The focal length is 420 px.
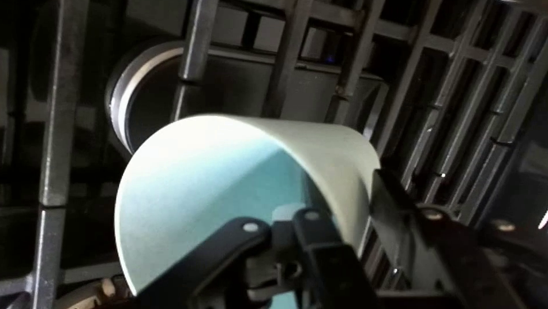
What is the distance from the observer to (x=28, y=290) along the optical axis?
7.37 inches

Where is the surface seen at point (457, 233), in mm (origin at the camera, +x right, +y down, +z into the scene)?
(51, 22, 117)

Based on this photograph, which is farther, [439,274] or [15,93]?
[15,93]

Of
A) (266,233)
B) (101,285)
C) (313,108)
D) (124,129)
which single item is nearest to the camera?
(266,233)

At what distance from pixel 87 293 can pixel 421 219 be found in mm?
189

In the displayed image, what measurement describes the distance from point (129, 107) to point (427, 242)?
15.2cm

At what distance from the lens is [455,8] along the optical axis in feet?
0.928

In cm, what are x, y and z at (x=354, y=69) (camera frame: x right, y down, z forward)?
(4.9, -5.2, 25.5)

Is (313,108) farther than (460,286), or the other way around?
(313,108)

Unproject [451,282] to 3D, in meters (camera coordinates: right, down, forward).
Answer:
(0.038, 0.028, 0.092)

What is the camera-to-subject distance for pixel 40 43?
0.572 feet

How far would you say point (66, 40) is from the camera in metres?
0.145

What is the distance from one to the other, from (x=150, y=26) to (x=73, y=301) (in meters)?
0.150

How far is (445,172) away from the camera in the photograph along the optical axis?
0.378 metres

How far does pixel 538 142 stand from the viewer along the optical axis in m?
0.421

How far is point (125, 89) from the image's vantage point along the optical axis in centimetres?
20.3

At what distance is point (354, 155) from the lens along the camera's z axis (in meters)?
0.182

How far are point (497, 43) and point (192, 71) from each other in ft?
0.807

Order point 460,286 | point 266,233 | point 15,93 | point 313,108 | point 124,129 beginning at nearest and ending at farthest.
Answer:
point 460,286 → point 266,233 → point 15,93 → point 124,129 → point 313,108

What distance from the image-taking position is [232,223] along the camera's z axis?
0.122 meters

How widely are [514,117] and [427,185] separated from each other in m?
0.110

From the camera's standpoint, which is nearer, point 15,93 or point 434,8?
point 15,93

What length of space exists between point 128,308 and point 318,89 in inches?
7.62
